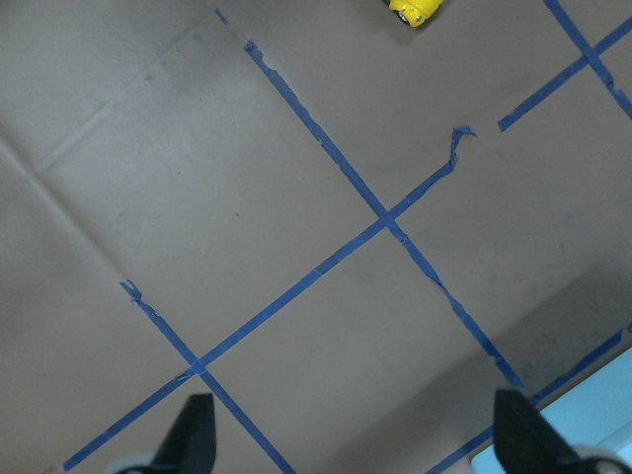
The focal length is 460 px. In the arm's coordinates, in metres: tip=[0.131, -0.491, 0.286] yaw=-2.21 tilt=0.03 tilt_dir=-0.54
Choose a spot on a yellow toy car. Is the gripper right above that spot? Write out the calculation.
Yellow toy car: pixel (413, 15)
Where the gripper would land: (332, 277)
Offset right in the image: about 0.074 m
Offset up in the image: about 0.237 m
Image right, in the arm's axes = (cos(yaw), sin(yaw)) = (cos(-2.21), sin(-2.21)) = (-0.597, -0.803)
Image up, in the arm's axes = (-sin(yaw), cos(yaw)) = (0.803, -0.597)
Move = offset right * image right + offset up * image up = 0.074 * (-0.597, -0.803) + 0.237 * (0.803, -0.597) = (0.146, -0.201) m
Target = tip + move = (0.131, -0.491) + (0.146, -0.201) = (0.277, -0.692) m
Distance to move = sqrt(0.146^2 + (-0.201)^2) = 0.248 m
Lined up (within 0.02 m)? 0.248 >= 0.02, so no
